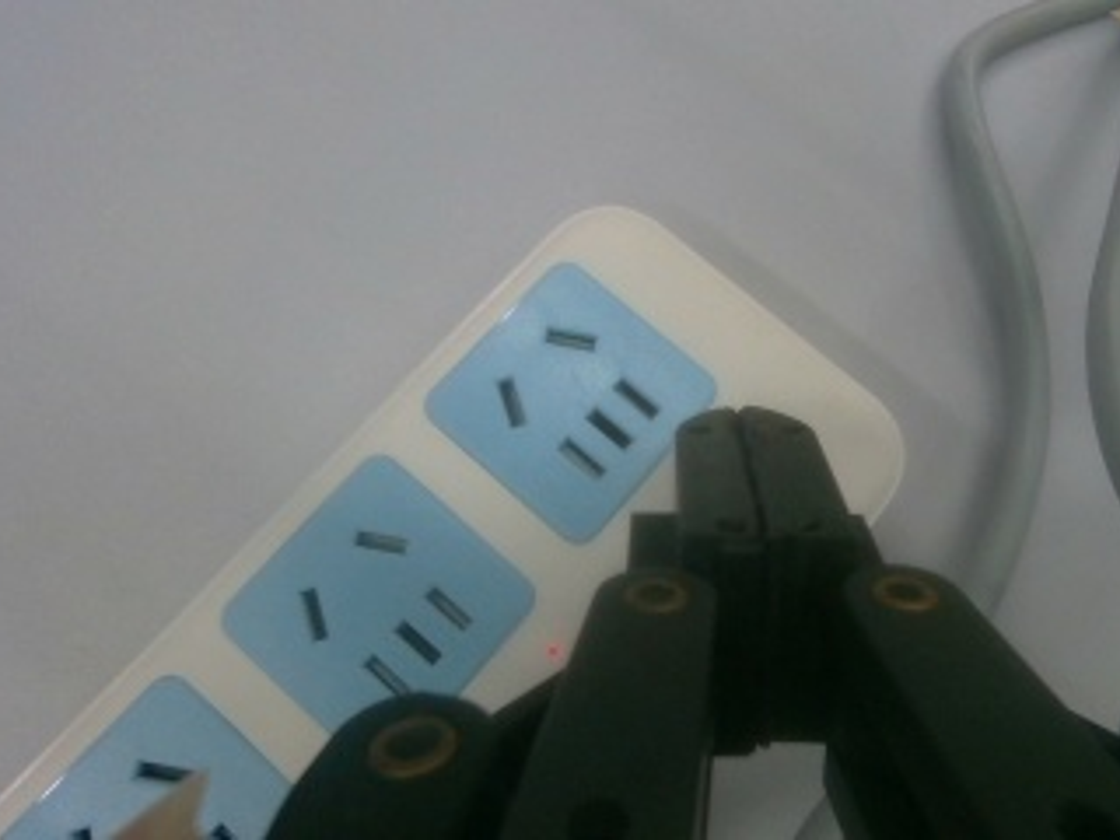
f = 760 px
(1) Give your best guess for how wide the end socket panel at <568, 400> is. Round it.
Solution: roughly 0.03 metres
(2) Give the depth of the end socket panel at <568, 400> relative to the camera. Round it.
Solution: roughly 0.12 metres
